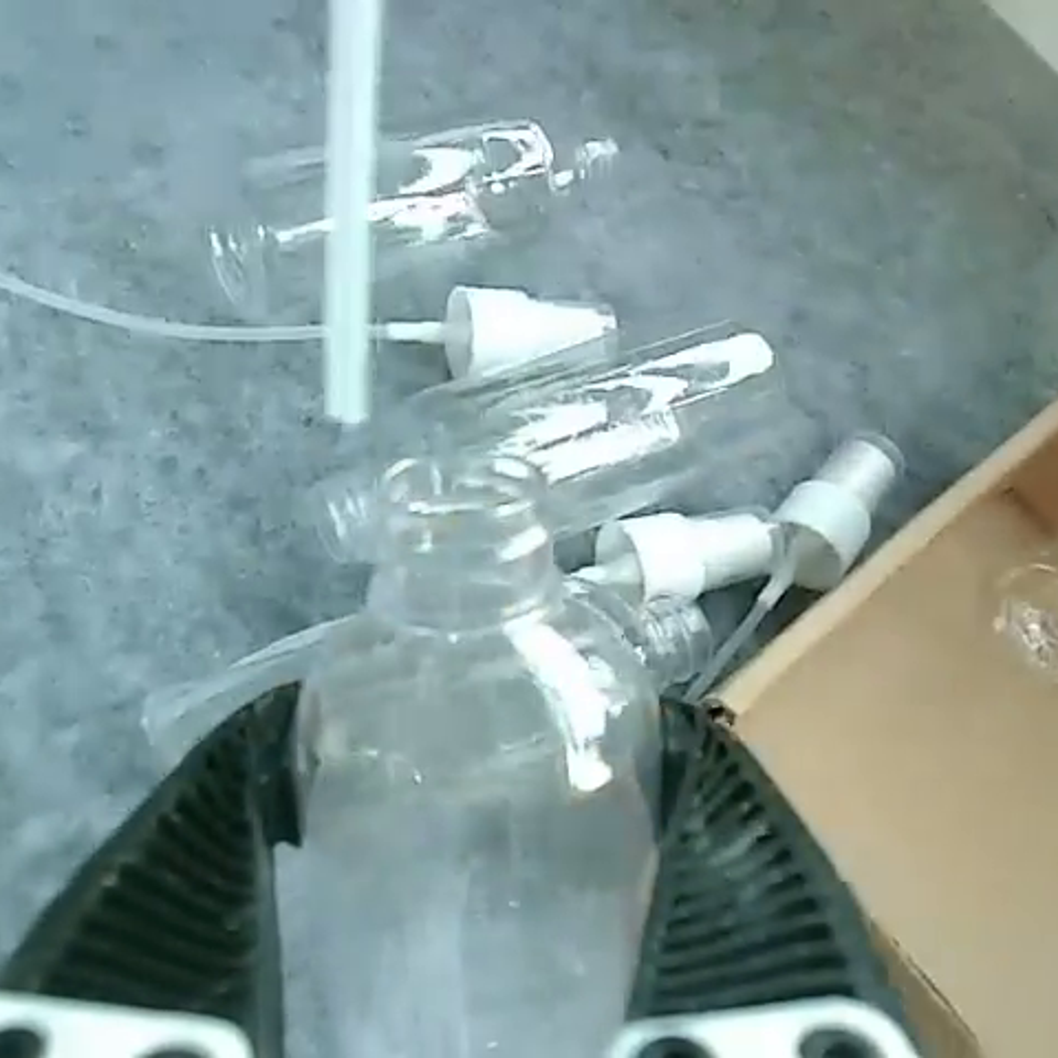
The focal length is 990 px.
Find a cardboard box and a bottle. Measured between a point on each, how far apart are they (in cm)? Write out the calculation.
Cardboard box: at (995, 794), depth: about 23.7 cm
Bottle: at (479, 715), depth: about 11.2 cm
Offset across the image: about 12.6 cm
Depth offset = 23.7 - 11.2 = 12.5 cm
Distance = sqrt(offset across the image^2 + depth offset^2) = sqrt(12.6^2 + 12.5^2) = 17.7 cm
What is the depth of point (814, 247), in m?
0.315
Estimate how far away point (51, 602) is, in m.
0.203
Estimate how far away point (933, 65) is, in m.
0.383
